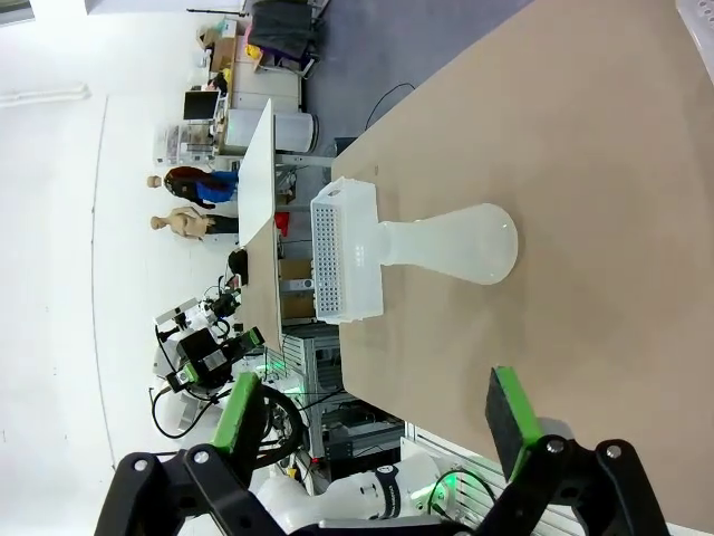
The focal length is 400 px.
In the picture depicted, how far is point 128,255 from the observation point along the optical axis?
3.95 meters

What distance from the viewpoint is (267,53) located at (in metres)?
3.08

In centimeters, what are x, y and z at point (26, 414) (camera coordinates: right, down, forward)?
(-369.5, 152.8, 319.3)

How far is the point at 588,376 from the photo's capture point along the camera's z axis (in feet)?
1.22

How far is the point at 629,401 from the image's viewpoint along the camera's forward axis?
32.2 centimetres

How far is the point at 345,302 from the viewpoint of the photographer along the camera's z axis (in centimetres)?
95.5

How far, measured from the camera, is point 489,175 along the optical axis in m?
0.51

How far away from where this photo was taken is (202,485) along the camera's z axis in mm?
83

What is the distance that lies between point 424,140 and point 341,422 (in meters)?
1.83

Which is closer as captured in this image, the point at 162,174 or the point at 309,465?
the point at 309,465

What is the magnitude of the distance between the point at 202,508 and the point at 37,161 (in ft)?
16.72

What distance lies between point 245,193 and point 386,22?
1467 millimetres

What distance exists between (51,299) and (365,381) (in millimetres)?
4236

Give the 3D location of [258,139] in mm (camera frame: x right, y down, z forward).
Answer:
(-527, -713, 1979)

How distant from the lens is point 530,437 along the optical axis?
0.10m

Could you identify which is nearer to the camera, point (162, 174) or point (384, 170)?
point (384, 170)

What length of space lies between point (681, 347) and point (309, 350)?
1.68 metres

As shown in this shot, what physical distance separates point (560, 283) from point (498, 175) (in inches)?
6.54

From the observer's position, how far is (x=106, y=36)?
3.52 m

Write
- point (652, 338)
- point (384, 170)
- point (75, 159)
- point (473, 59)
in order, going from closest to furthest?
point (652, 338)
point (473, 59)
point (384, 170)
point (75, 159)

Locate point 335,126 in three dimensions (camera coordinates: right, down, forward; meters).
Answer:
(-0.202, -1.224, 3.162)

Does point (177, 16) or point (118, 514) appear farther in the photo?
point (177, 16)

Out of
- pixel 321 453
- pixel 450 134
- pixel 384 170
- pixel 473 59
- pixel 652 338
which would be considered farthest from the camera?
pixel 321 453
